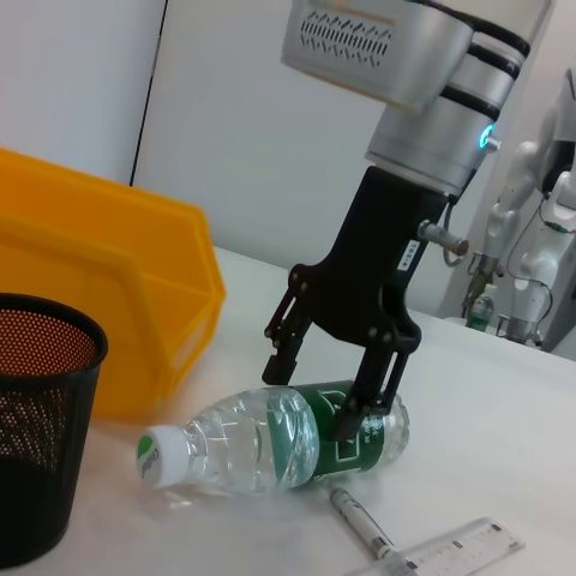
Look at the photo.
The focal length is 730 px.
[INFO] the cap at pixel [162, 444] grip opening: 2.9 cm
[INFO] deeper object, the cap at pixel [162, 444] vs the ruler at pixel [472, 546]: the ruler
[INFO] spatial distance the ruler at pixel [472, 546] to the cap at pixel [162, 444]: 20.3 cm
